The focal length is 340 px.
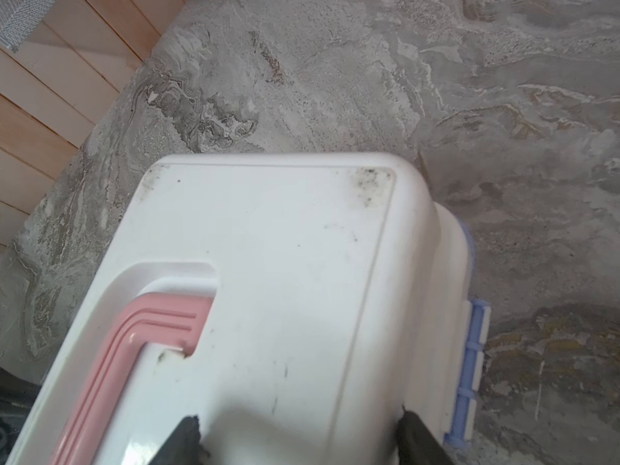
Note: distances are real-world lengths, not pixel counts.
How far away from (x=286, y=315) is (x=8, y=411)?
16.0 centimetres

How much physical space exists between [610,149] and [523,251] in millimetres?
72

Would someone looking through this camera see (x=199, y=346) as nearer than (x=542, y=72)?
Yes

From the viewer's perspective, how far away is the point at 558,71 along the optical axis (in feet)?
0.768

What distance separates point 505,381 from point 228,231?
0.514ft

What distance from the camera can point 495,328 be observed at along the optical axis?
189 millimetres

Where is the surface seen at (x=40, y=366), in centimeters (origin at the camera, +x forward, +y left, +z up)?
(34.3, 28.7, -13.4)

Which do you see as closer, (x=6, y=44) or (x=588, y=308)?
(x=588, y=308)

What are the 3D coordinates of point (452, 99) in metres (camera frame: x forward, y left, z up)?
(0.260, -0.104, 0.092)

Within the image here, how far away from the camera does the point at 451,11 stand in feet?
0.969

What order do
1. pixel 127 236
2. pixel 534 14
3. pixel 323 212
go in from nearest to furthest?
pixel 323 212
pixel 127 236
pixel 534 14

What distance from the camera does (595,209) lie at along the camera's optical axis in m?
0.192

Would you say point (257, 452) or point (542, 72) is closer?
point (257, 452)

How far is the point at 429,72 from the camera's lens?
280 millimetres

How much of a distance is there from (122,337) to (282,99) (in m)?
0.277

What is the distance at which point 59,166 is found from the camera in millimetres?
580

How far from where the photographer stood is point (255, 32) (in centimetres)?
42.2

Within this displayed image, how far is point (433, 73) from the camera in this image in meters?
0.277

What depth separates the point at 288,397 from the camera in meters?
0.087

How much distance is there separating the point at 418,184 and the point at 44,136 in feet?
2.189

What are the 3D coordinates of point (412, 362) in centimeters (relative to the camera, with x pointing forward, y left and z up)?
(9.7, -2.8, -3.4)

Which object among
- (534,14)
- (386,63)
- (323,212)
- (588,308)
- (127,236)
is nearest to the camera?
(323,212)

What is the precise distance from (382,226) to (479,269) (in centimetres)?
13.5
